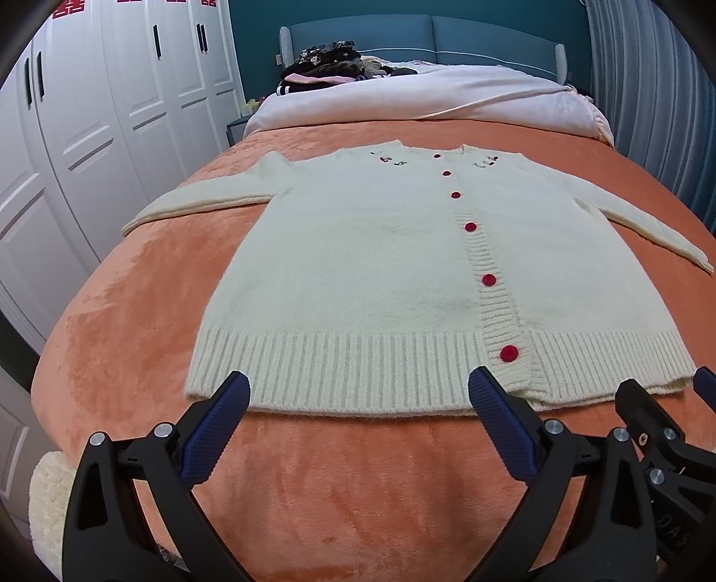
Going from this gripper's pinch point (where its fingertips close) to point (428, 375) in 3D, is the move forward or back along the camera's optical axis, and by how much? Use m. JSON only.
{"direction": "forward", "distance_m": 0.035}

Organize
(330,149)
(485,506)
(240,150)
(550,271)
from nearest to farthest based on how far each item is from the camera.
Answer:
(485,506)
(550,271)
(330,149)
(240,150)

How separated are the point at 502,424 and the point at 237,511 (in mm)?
150

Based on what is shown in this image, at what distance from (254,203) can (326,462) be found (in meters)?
0.371

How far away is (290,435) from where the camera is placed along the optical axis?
0.150 meters

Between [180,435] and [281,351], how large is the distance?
0.124 m

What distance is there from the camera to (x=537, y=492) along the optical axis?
4.1 centimetres

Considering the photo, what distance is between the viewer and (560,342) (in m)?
0.165

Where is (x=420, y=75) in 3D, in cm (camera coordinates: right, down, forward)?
(23.8, -81.2, 76.1)

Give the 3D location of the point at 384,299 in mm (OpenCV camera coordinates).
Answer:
(22, 4, 216)

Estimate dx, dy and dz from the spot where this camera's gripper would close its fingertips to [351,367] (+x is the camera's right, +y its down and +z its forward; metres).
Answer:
(-0.003, 0.013, 0.046)

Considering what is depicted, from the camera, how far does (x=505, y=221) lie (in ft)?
0.918

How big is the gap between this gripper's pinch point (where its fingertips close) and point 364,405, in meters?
0.041

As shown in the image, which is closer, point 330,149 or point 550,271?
point 550,271

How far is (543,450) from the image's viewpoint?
0.186 ft

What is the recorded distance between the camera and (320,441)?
146 mm

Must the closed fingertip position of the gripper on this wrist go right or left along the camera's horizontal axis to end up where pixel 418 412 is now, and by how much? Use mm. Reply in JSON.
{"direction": "right", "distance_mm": 37}

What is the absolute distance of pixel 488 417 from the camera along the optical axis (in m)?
0.089

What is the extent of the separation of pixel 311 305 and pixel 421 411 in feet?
0.388

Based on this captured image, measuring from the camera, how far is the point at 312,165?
1.504 feet

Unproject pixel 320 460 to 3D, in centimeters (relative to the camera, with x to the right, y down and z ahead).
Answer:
(-2.1, 9.7, 13.8)

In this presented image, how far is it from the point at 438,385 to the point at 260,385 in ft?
0.380

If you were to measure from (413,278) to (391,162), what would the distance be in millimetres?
301

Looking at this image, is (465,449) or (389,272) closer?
(465,449)

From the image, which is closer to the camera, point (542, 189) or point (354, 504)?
point (354, 504)

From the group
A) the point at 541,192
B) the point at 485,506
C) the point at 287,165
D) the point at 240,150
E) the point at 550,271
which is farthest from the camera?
the point at 240,150

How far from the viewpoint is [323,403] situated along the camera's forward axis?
0.521ft
